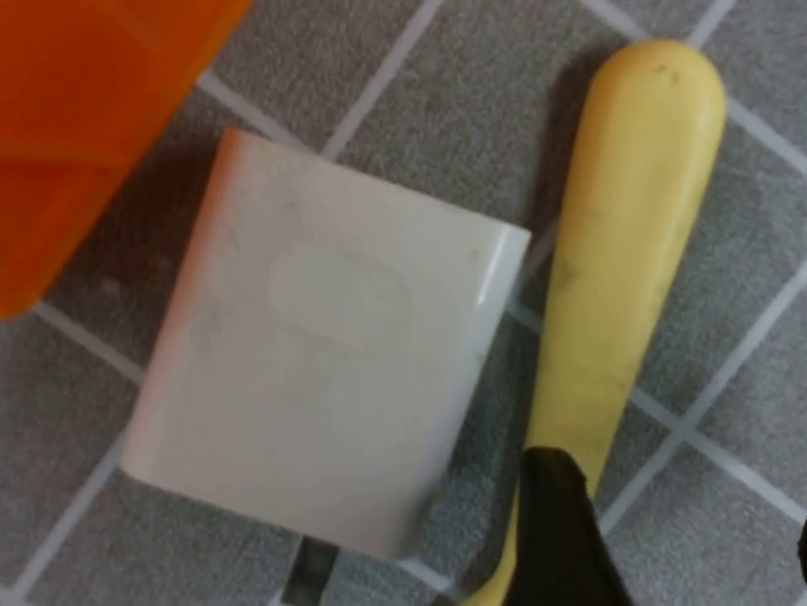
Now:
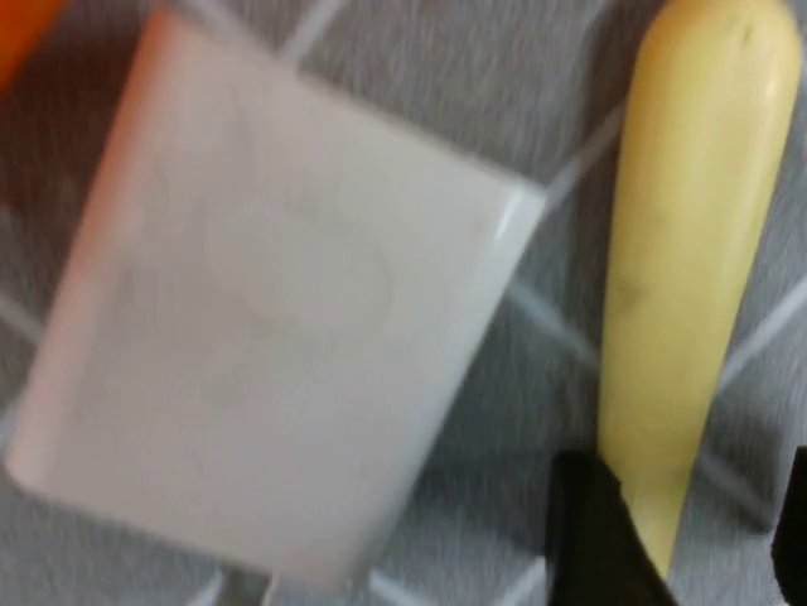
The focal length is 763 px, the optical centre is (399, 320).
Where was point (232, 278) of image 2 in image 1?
[288, 316]
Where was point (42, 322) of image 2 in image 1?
[143, 367]
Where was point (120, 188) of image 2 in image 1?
[206, 255]
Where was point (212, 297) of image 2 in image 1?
[274, 331]
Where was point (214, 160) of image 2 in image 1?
[273, 231]
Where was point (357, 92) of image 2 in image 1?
[381, 177]
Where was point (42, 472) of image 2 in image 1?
[151, 472]
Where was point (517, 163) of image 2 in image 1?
[512, 223]
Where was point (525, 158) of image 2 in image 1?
[518, 219]
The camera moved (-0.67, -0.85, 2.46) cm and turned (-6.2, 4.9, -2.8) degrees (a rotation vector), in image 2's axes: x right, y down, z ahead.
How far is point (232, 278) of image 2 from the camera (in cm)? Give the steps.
In image 1: (288, 316)
Lens distortion: small
With the camera's turn undone = (288, 316) rotated by (6.2, -4.9, 2.8) degrees = (222, 225)
Parallax in y = 225 − 278 = -53 px
Pixels from centre = 225 − 320 = -95 px
Depth = (focal length × move down − pixels from centre × move ahead) / parallax = (763 × (-0.85) − (-95) × 2.46) / (-53) = (-648.55 − (-233.7)) / (-53) = -414.85 / (-53) = 7.8 cm
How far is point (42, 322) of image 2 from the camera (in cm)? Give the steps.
In image 1: (143, 367)
Lens distortion: small
With the camera's turn undone = (143, 367) rotated by (6.2, -4.9, 2.8) degrees = (68, 270)
Parallax in y = 270 − 322 = -52 px
Pixels from centre = 270 − 320 = -50 px
Depth = (focal length × move down − pixels from centre × move ahead) / parallax = (763 × (-0.85) − (-50) × 2.46) / (-52) = (-648.55 − (-123)) / (-52) = -525.55 / (-52) = 10.1 cm
